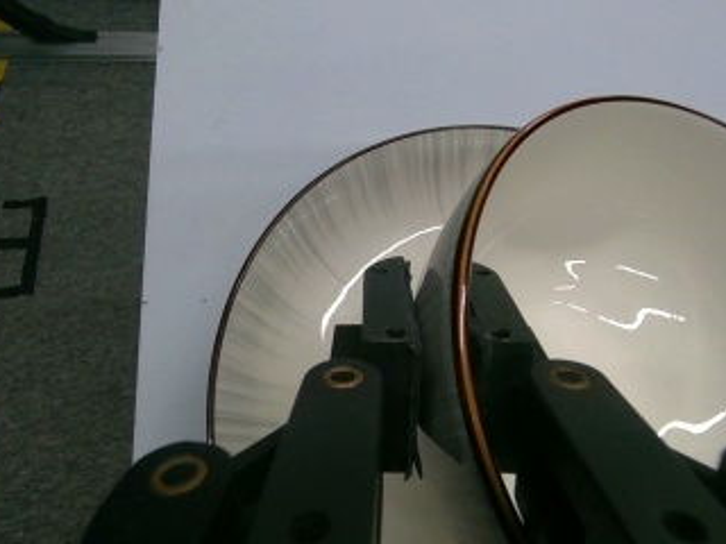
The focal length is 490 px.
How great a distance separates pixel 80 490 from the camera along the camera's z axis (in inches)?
25.51

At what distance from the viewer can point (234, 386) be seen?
124 millimetres

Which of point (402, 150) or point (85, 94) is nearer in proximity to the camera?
point (402, 150)

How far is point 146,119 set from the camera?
3.132 feet

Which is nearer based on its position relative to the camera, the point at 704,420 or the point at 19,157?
the point at 704,420

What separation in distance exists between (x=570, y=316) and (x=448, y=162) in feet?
0.219

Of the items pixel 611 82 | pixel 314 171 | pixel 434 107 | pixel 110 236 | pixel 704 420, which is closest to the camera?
pixel 704 420

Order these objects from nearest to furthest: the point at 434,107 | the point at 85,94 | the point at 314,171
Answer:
the point at 314,171, the point at 434,107, the point at 85,94

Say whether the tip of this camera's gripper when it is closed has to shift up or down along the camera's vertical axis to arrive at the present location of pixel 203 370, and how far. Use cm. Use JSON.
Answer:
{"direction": "down", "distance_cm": 2.2}

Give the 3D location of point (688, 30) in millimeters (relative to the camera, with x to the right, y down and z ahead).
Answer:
(192, -143, 283)

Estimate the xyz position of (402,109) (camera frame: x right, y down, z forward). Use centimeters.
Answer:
(1.8, -7.2, 21.8)

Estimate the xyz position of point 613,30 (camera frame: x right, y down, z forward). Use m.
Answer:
(0.142, -0.137, 0.272)

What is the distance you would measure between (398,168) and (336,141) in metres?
0.047

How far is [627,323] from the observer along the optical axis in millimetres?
144

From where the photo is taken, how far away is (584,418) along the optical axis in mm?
61

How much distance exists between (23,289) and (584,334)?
33.65 inches

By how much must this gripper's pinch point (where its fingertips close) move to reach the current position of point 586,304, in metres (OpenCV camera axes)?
(0.054, 0.002, 0.032)

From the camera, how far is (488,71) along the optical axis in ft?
0.786

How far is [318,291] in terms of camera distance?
0.154 m

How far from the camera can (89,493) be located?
2.124 ft

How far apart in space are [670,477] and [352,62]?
0.219 m

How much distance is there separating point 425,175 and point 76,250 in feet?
2.620

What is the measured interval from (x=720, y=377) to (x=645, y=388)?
2.0 centimetres

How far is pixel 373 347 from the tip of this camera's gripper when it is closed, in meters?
0.037

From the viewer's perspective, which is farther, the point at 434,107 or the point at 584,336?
the point at 434,107

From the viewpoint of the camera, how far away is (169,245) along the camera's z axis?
170 mm

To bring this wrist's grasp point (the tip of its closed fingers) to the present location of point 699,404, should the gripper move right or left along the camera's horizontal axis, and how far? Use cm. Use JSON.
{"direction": "right", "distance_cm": 8.5}
